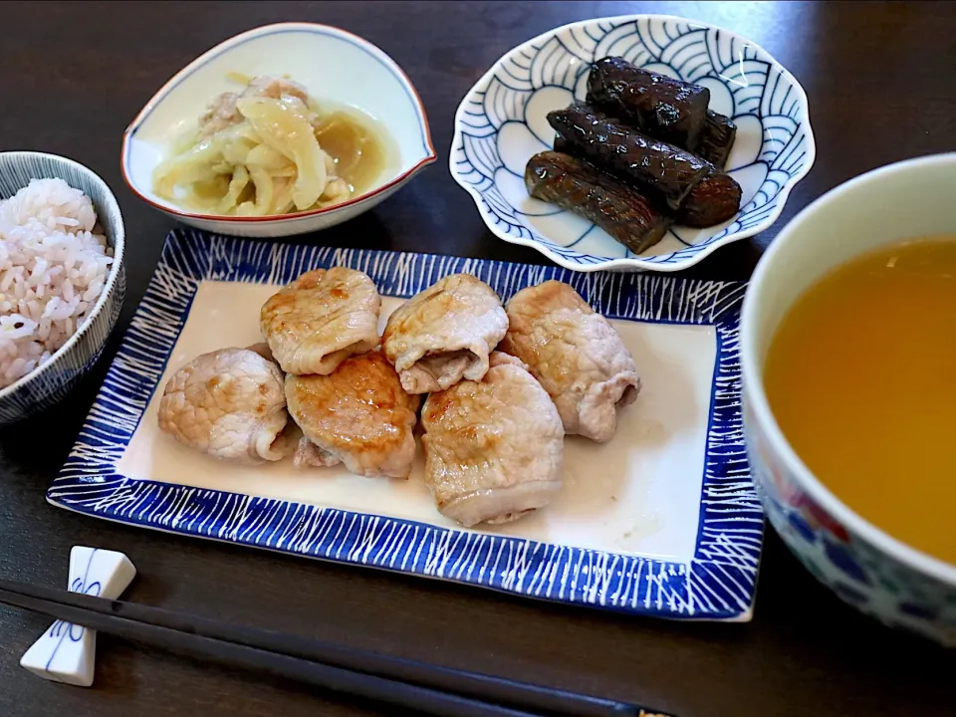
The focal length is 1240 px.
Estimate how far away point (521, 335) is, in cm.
41.5
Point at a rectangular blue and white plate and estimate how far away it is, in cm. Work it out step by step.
Pixel: (565, 550)
Endpoints: (97, 400), (749, 485)
Size in pixels = √((749 − 97)² + (485 − 400)²) = 658 px
Real size ≈ 21.5 cm
Depth = focal length × real size ÷ size in pixels = 1240 × 21.5 ÷ 658 = 40.5 cm
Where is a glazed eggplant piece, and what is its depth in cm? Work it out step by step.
Pixel: (629, 154)
Endpoints: (548, 115), (695, 184)
Size in pixels = √((695 − 548)² + (184 − 115)²) = 162 px
Real size ≈ 5.9 cm
Depth = focal length × real size ÷ size in pixels = 1240 × 5.9 ÷ 162 = 45.2 cm
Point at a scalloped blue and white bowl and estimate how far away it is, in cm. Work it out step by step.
Pixel: (564, 78)
Endpoints: (453, 149), (809, 119)
Size in pixels = √((809 − 453)² + (149 − 119)²) = 357 px
Real size ≈ 13.3 cm
Depth = focal length × real size ÷ size in pixels = 1240 × 13.3 ÷ 357 = 46.2 cm
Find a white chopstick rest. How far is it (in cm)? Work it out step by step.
Pixel: (74, 639)
Endpoints: (51, 679), (111, 551)
Size in pixels = √((111 − 51)² + (679 − 551)²) = 141 px
Real size ≈ 4.4 cm
Depth = focal length × real size ÷ size in pixels = 1240 × 4.4 ÷ 141 = 38.7 cm
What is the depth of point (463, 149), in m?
0.457
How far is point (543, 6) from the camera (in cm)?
54.5
